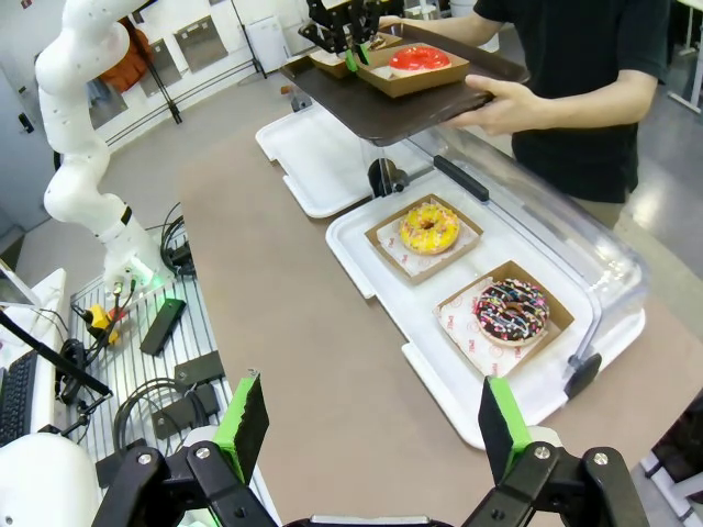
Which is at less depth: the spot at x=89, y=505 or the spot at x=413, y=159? spot at x=89, y=505
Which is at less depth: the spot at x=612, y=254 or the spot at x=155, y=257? spot at x=612, y=254
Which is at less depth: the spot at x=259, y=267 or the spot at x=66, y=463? spot at x=66, y=463
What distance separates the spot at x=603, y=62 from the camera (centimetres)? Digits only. 51.5
